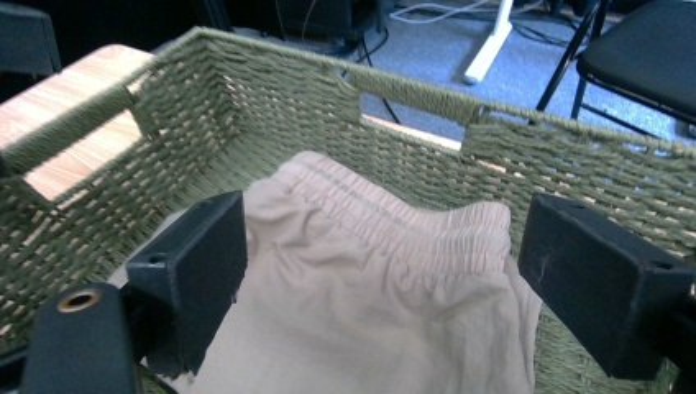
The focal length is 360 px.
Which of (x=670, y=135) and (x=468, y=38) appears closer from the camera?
(x=670, y=135)

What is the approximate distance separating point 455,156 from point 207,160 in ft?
0.765

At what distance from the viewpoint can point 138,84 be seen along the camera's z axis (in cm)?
27.7

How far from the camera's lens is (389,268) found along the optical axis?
0.234m

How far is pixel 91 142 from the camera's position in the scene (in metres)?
0.394

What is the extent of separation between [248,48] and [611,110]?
1.387 meters

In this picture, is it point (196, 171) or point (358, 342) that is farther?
point (196, 171)

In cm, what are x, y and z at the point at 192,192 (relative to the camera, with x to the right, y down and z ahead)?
(-14.2, -0.3, 32.8)

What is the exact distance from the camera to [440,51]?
158.9 cm

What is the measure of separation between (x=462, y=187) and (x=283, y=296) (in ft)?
0.502

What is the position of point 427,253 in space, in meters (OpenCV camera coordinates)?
(0.053, 0.038, 0.236)

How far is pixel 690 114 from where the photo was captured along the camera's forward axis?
64.7 cm

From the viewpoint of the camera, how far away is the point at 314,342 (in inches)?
8.87

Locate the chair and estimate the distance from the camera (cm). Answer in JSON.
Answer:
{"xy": [649, 50], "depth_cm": 72.8}

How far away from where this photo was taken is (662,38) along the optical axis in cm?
74.9

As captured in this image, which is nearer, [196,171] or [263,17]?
[196,171]

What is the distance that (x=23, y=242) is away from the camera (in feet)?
0.767

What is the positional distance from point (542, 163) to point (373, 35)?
168.9 centimetres
